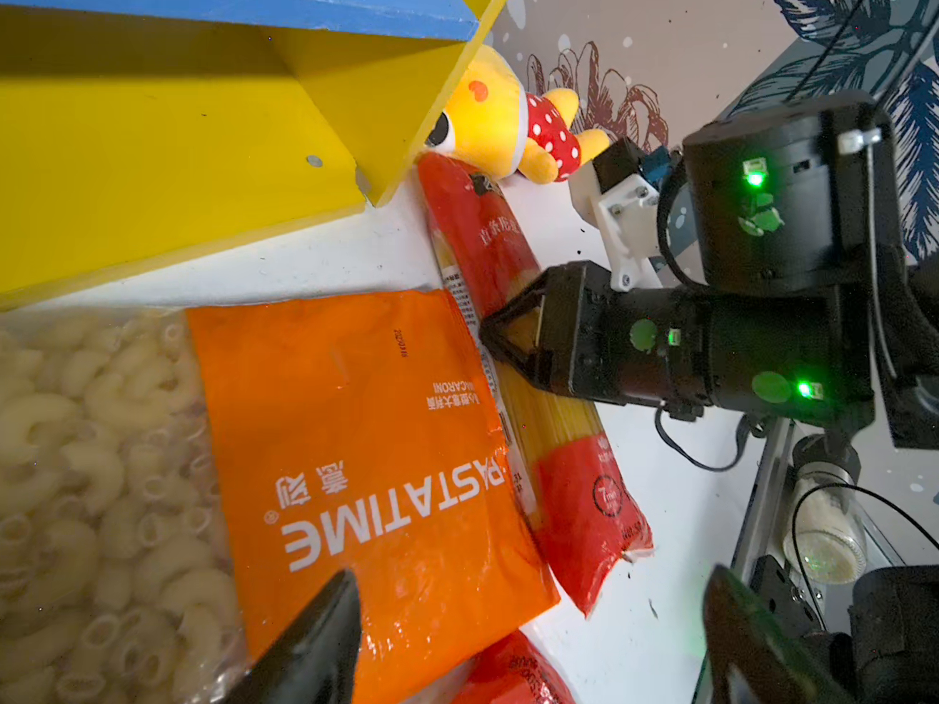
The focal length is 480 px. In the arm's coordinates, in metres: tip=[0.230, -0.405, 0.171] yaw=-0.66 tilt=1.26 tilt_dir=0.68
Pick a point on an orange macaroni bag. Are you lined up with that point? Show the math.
Orange macaroni bag: pixel (358, 435)
Going straight down, the gripper lands at: (323, 670)
Gap right in the picture ≈ -0.007 m (as if seen from straight overhead; perspective puts the point's pixel right of the landing spot)
Gap up in the picture ≈ 0.081 m
Picture right, in the arm's axes = (cos(yaw), sin(yaw)) = (cos(-0.66), sin(-0.66)) = (0.790, -0.613)
Picture up, in the arm's axes = (-sin(yaw), cos(yaw)) = (0.613, 0.790)
Move = gap right × picture right + gap up × picture up = -0.007 × (0.790, -0.613) + 0.081 × (0.613, 0.790) = (0.044, 0.068) m
Goal = tip + move = (0.230, -0.405) + (0.044, 0.068) = (0.274, -0.337) m
Distance to move = √(0.044² + 0.068²) = 0.081 m
Lined up (within 0.02 m)? 0.081 ≥ 0.02, so no
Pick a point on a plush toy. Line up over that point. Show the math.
Plush toy: pixel (500, 128)
Going straight down, the gripper lands at: (323, 670)
Gap right in the picture ≈ 0.036 m
Gap up in the picture ≈ 0.311 m
Picture right, in the arm's axes = (cos(yaw), sin(yaw)) = (cos(-0.66), sin(-0.66)) = (0.790, -0.613)
Picture up, in the arm's axes = (-sin(yaw), cos(yaw)) = (0.613, 0.790)
Move = gap right × picture right + gap up × picture up = 0.036 × (0.790, -0.613) + 0.311 × (0.613, 0.790) = (0.219, 0.224) m
Goal = tip + move = (0.230, -0.405) + (0.219, 0.224) = (0.449, -0.181) m
Distance to move = √(0.219² + 0.224²) = 0.313 m
Lined up to begin with (within 0.02 m)? 0.313 ≥ 0.02, so no
